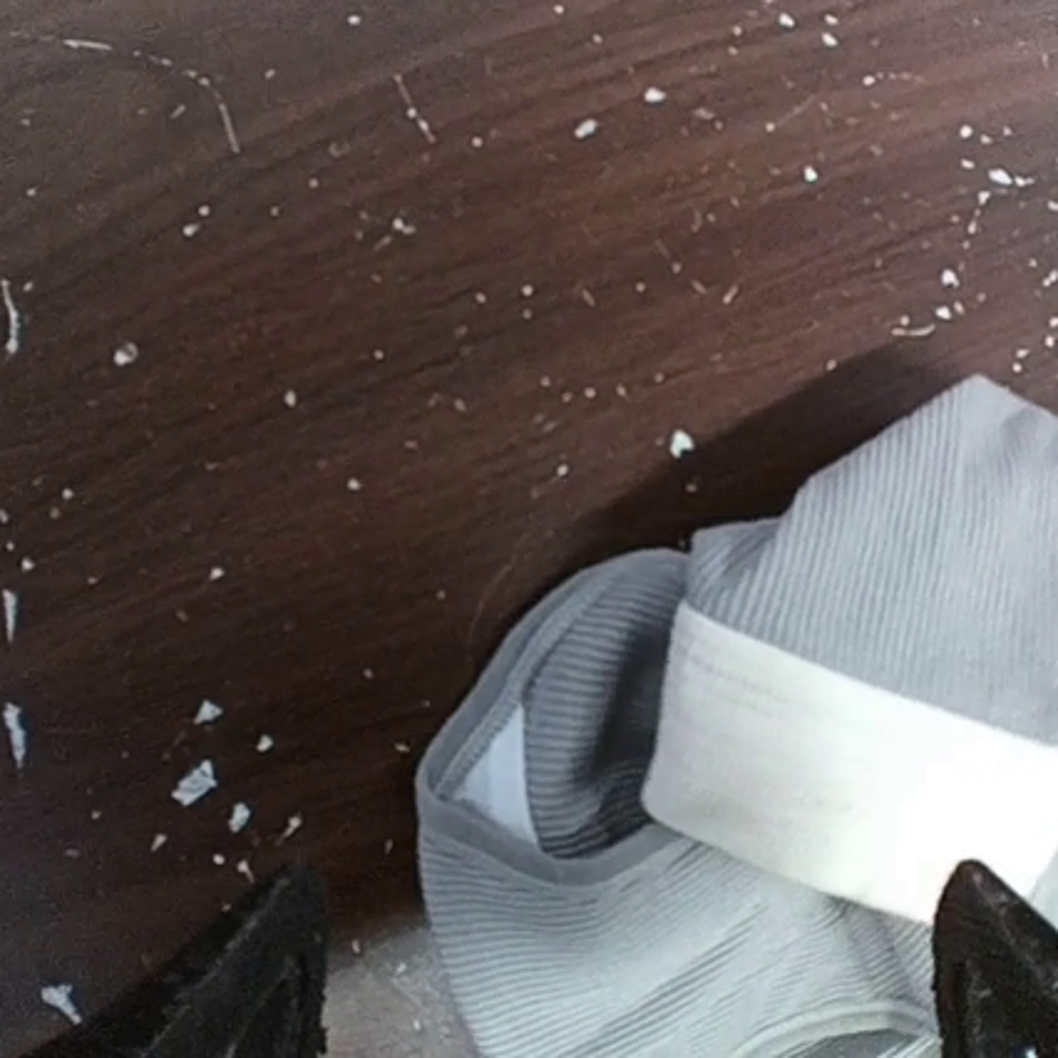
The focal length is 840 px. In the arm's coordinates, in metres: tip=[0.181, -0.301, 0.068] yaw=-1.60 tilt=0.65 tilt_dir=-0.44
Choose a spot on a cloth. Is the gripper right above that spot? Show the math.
Cloth: at (711, 783)
Spot straight below the gripper: (548, 815)
Offset right in the image ~ 0.022 m
Offset up in the image ~ 0.010 m
Image right, in the arm's axes = (cos(yaw), sin(yaw)) = (cos(-1.60), sin(-1.60)) = (-0.029, -1.000)
Image up, in the arm's axes = (-sin(yaw), cos(yaw)) = (1.000, -0.029)
Move = offset right * image right + offset up * image up = 0.022 * (-0.029, -1.000) + 0.010 * (1.000, -0.029) = (0.009, -0.022) m
New position = tip + move = (0.181, -0.301) + (0.009, -0.022) = (0.190, -0.323) m
Length of the move = sqrt(0.009**2 + (-0.022)**2) = 0.024 m
Lined up (within 0.02 m)? 0.024 >= 0.02, so no
